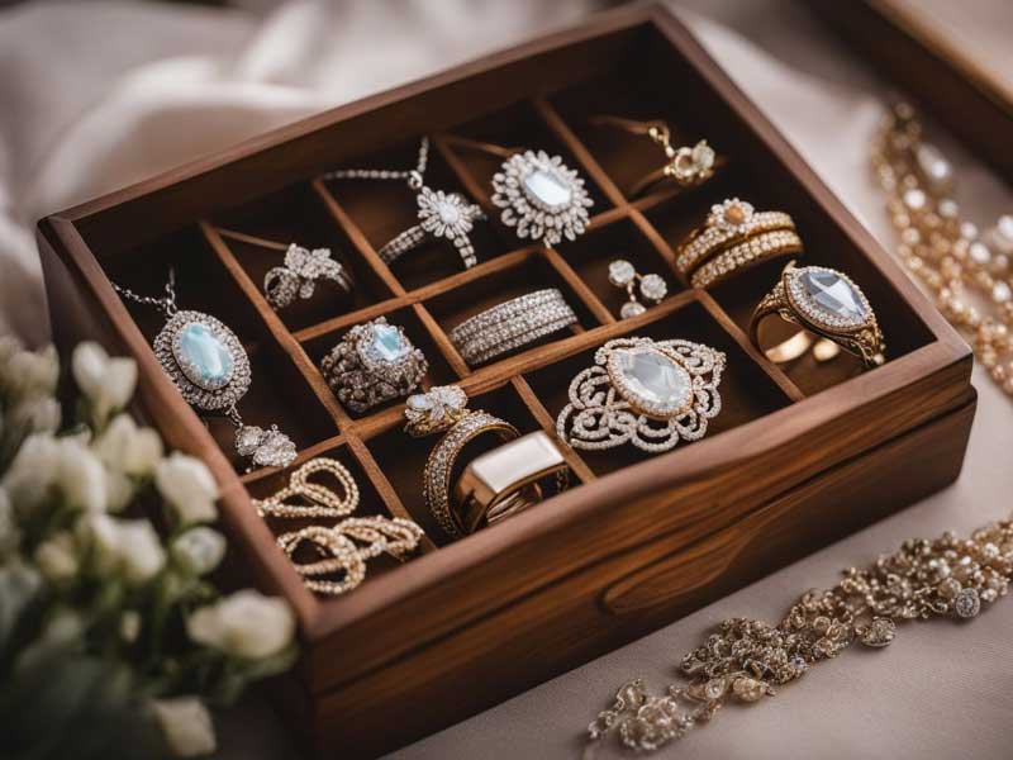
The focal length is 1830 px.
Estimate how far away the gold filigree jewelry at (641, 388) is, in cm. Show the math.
Endpoints: (563, 407), (722, 407)
Actual size ≈ 2.9 cm
Apparent size = 722 - 563 = 159 px
Distance = focal length · actual size / apparent size = 1830 · 2.9 / 159 = 33.4 cm
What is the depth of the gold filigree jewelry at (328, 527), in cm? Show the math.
Endpoints: (289, 473), (363, 582)
Actual size ≈ 2.2 cm
Apparent size = √((363 - 289)² + (582 - 473)²) = 132 px
Distance = focal length · actual size / apparent size = 1830 · 2.2 / 132 = 30.5 cm
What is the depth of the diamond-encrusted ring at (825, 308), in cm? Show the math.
Endpoints: (751, 320), (885, 346)
Actual size ≈ 2.5 cm
Apparent size = √((885 - 751)² + (346 - 320)²) = 136 px
Distance = focal length · actual size / apparent size = 1830 · 2.5 / 136 = 33.6 cm
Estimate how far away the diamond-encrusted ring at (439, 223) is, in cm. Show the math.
Endpoints: (380, 251), (475, 251)
Actual size ≈ 1.8 cm
Apparent size = 475 - 380 = 95 px
Distance = focal length · actual size / apparent size = 1830 · 1.8 / 95 = 34.7 cm
